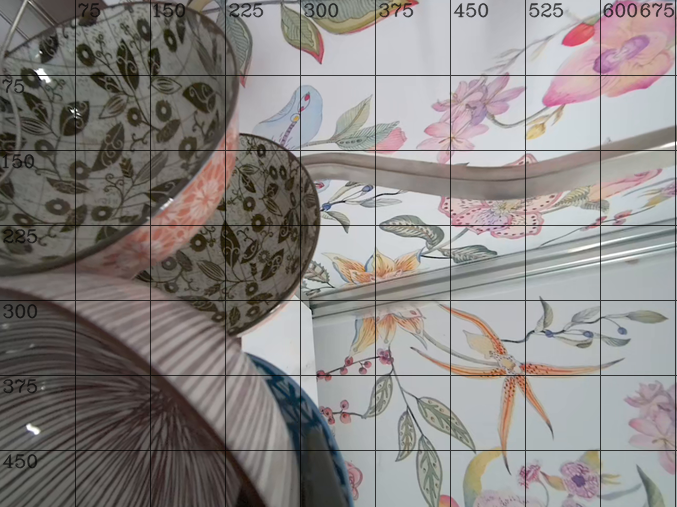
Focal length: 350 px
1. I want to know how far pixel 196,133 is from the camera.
I'd say 15.4 cm.
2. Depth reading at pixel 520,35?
It's roughly 30.5 cm from the lens.
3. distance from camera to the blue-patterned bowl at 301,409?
Estimated at 13.5 cm.
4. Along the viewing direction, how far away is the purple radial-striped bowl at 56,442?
The depth is 10.0 cm.
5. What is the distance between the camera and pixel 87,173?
15.1 cm, roughly.
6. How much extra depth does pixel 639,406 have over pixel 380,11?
Pixel 639,406 is farther by 23.0 cm.
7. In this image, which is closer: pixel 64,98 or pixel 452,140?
Pretty sure it's pixel 64,98.
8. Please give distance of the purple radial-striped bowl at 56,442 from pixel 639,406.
It comes to 61.8 cm.
